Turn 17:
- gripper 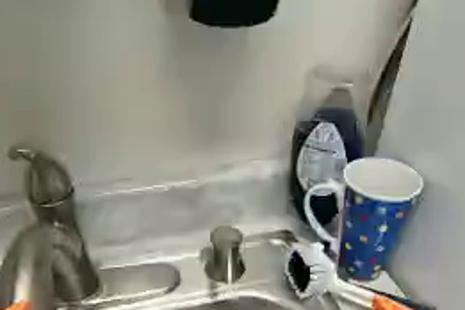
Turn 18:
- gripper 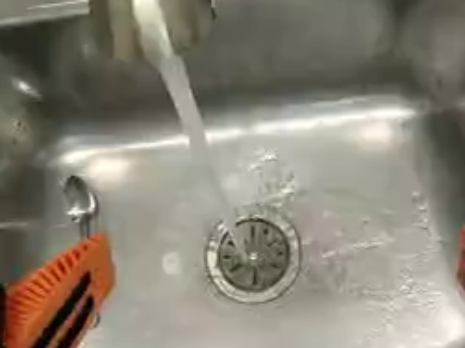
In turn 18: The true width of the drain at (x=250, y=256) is 11.0 centimeters.
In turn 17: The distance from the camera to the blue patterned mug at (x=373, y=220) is 48.6 centimeters.
